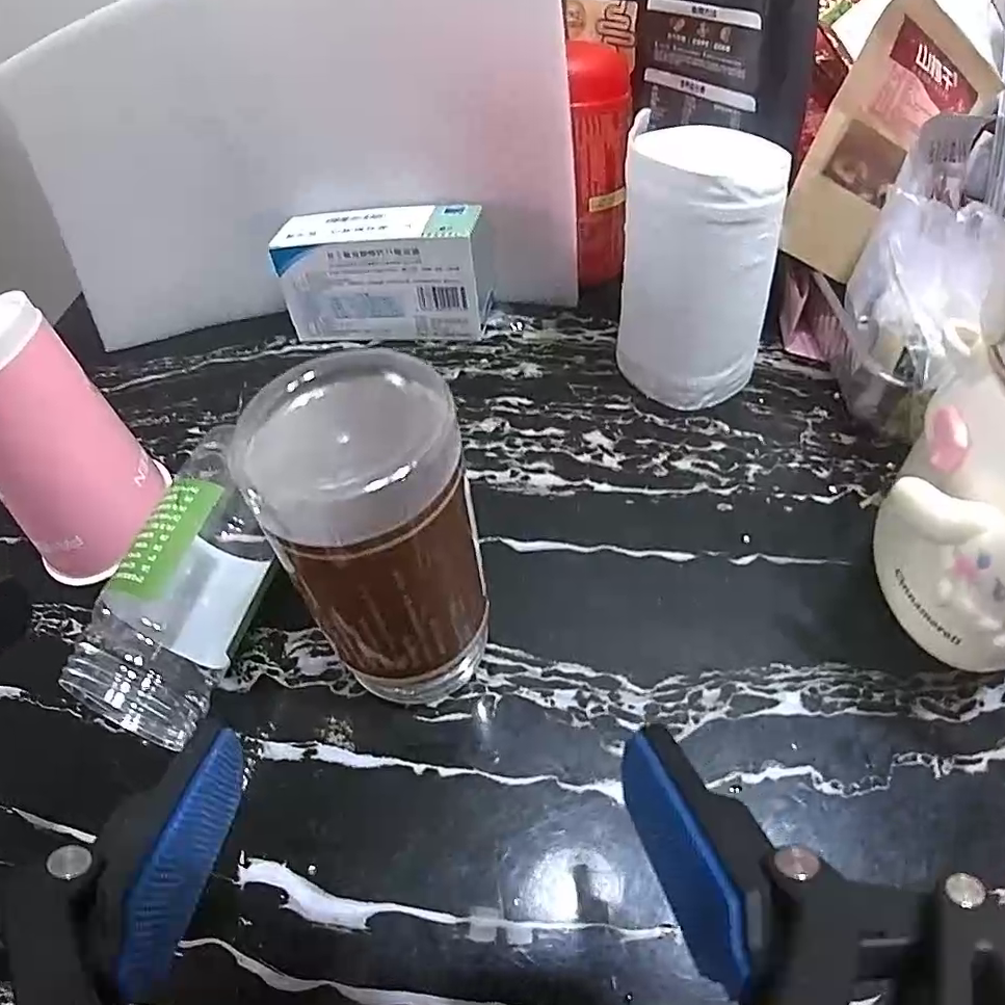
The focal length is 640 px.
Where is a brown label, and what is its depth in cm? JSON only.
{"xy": [396, 603], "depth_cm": 17.9}
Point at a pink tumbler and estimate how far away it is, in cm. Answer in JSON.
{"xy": [73, 476], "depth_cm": 26.3}
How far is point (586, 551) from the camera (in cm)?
26.8
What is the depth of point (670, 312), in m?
0.269
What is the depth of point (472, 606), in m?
0.207
